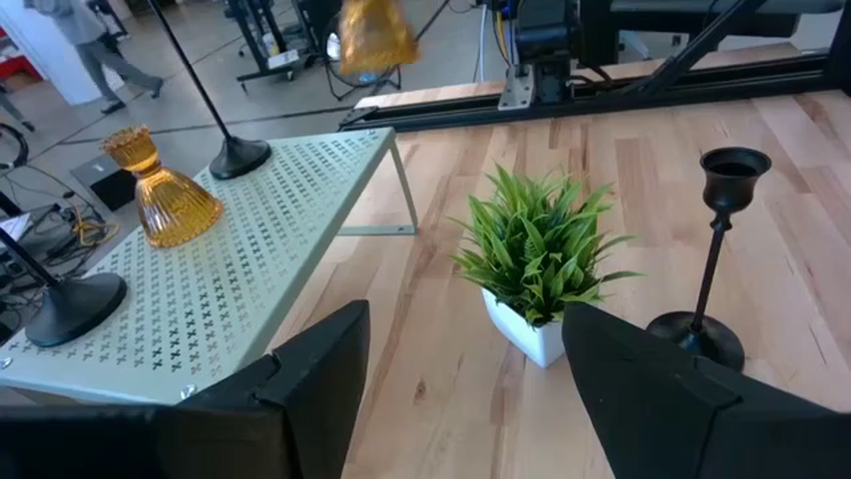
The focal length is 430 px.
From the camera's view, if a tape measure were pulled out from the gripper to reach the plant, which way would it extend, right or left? Right.
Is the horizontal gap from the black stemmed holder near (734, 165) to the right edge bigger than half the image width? No.
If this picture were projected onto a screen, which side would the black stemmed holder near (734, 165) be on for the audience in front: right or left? Right.
